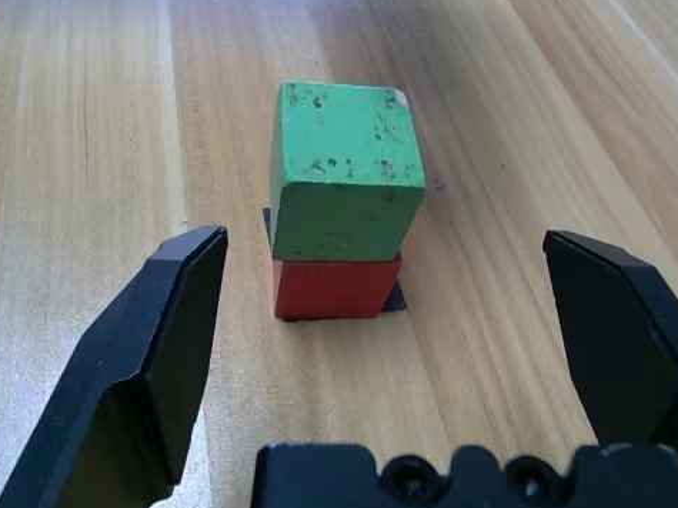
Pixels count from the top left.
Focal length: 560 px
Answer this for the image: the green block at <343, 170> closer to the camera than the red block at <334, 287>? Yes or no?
Yes.
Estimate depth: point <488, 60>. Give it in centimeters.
Estimated at 32.7 centimetres.
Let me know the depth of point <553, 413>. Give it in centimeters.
Estimated at 21.2 centimetres.
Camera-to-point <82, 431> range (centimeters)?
Point <82, 431> sits about 7.0 centimetres away.
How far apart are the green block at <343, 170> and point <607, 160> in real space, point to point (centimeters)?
Estimated: 20.3 centimetres.
